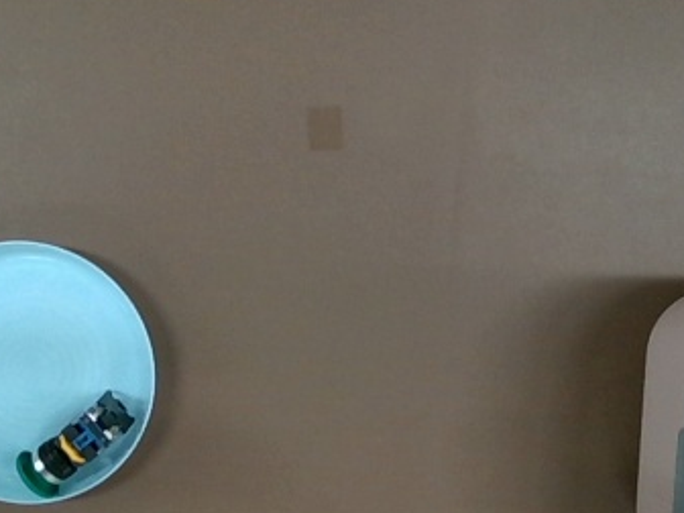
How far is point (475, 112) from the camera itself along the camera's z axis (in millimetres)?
551

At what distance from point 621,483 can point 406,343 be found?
0.603 feet

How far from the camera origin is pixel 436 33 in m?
0.55

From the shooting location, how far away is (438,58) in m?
0.55

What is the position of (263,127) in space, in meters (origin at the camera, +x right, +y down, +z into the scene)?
(-0.055, -0.089, 0.550)

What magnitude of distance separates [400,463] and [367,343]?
0.294 feet

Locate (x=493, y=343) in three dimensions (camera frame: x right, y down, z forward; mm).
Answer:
(106, 61, 556)

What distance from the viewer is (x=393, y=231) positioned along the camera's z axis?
0.55 meters

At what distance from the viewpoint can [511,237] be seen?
21.79 inches

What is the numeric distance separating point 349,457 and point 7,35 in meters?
0.38

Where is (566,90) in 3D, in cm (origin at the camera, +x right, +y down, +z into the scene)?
(15.2, -11.2, 55.1)

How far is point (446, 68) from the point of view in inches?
21.64

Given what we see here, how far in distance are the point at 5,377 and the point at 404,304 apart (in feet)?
0.95

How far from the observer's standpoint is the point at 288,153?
0.55m

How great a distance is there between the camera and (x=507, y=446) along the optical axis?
558 millimetres

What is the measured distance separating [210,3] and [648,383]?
1.280ft

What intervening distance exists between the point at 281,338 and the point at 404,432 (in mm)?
109

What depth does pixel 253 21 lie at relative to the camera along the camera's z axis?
0.55m
